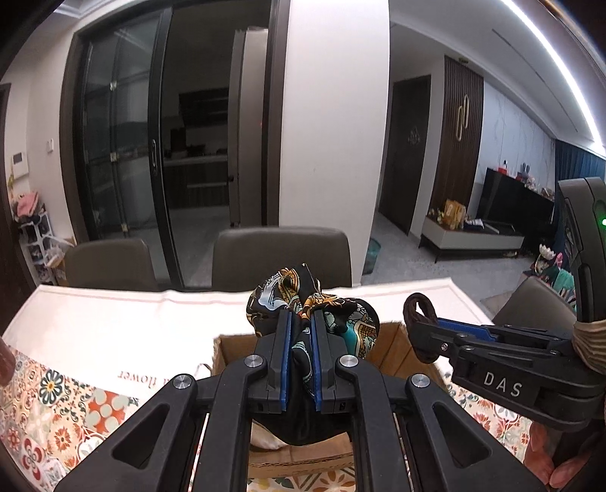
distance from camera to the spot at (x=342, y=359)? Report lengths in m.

0.081 metres

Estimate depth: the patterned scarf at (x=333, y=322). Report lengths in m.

0.120 metres

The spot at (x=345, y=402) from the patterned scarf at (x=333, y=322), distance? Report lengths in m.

0.056 metres

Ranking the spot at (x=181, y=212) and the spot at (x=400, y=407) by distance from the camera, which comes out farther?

the spot at (x=181, y=212)

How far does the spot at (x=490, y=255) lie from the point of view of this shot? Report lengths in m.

2.359 metres

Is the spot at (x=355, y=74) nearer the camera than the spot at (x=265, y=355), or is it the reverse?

the spot at (x=265, y=355)

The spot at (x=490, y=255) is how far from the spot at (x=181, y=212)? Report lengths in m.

4.370 metres

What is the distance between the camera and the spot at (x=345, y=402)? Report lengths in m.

0.066 metres

